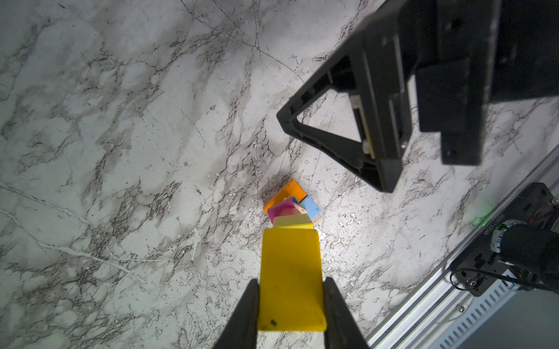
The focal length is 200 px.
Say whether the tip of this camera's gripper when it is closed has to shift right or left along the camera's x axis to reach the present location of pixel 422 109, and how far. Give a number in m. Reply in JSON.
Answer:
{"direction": "right", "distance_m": 0.055}

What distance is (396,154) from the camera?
0.078m

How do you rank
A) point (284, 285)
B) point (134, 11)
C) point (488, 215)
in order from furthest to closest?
point (488, 215) → point (134, 11) → point (284, 285)

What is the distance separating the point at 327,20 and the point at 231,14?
5.27 inches

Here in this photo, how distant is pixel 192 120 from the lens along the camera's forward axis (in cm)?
27.9

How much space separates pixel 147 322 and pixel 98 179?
0.215 meters

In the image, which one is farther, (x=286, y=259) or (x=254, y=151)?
(x=254, y=151)

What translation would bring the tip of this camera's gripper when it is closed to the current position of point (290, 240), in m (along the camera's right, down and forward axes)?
(0.002, -0.022, 0.005)

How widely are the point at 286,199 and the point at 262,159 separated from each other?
0.310ft

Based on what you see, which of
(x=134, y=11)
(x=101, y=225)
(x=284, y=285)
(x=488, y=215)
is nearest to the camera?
(x=284, y=285)

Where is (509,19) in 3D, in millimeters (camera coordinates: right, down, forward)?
(77, -52, 68)

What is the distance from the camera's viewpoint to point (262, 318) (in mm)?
82

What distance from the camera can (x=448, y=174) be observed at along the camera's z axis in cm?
31.6

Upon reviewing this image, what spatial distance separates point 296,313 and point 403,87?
0.088m

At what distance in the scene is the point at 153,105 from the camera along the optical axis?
0.897 ft

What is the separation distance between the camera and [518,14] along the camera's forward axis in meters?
0.066

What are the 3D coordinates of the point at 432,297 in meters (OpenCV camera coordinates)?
(0.248, 0.189, 0.334)

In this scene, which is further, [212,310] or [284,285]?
[212,310]

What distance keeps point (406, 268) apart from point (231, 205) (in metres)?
0.301

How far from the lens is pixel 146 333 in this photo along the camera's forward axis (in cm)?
30.3

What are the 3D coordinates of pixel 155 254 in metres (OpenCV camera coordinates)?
(-0.199, 0.106, 0.293)

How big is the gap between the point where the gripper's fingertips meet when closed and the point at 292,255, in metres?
0.017

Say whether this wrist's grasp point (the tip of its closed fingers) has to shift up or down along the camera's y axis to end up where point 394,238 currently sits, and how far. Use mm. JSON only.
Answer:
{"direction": "down", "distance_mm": 38}

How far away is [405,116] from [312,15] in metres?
0.282

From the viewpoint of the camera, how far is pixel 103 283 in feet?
0.955

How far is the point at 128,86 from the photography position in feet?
0.882

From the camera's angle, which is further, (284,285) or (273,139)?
(273,139)
